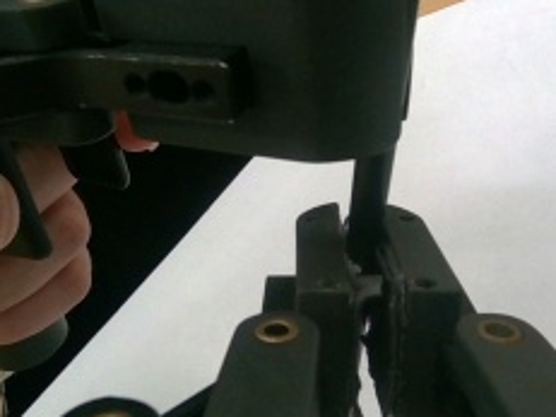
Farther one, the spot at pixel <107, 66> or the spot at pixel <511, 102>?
the spot at pixel <511, 102>
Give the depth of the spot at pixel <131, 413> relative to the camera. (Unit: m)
approximately 0.07 m
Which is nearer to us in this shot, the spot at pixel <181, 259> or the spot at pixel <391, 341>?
the spot at pixel <391, 341>
